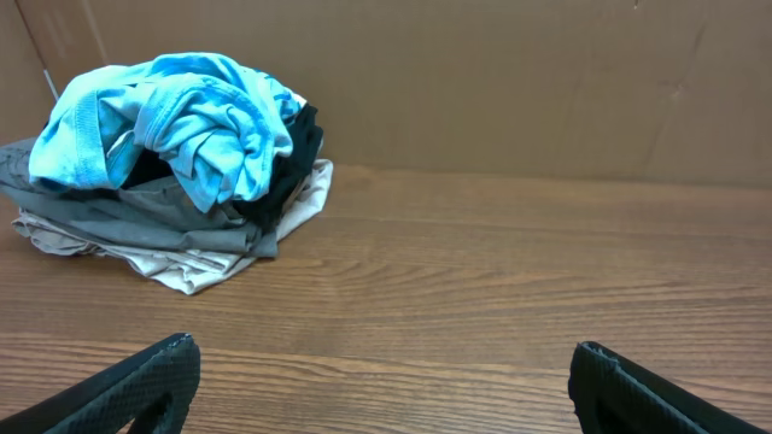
Query: If the cloth seen at (x=186, y=106) were pushed directly toward the centre of the photo, which way would it move in the image, left or right?
Result: Right.
Query: Suppose someone pokes the cloth seen at (x=186, y=106) so it slides right in the picture; does it go toward the centre or away from the centre of the frame?
Result: Toward the centre.
